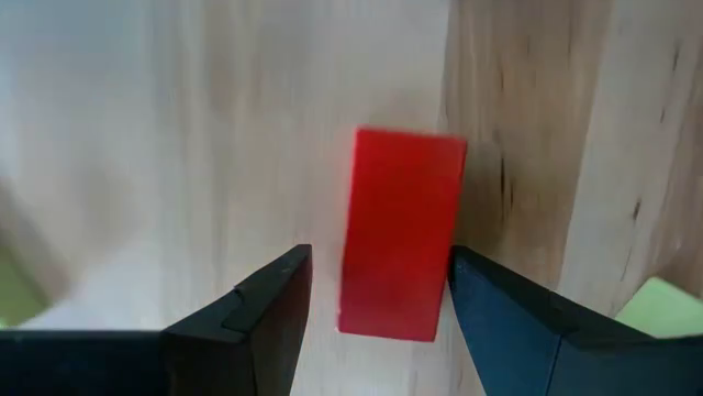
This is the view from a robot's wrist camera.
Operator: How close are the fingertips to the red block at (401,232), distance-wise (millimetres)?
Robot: 19 millimetres
